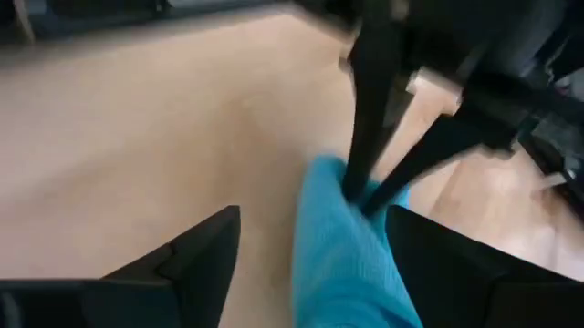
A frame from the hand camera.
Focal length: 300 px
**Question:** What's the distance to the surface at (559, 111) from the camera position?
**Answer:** Around 11.2 cm.

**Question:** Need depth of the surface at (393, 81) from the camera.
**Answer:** Around 13.1 cm.

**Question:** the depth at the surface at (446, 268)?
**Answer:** Around 7.5 cm.

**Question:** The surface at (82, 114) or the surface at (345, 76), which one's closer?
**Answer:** The surface at (82, 114).

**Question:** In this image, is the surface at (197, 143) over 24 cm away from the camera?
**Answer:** No.

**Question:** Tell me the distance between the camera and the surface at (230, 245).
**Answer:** Around 9.6 cm.

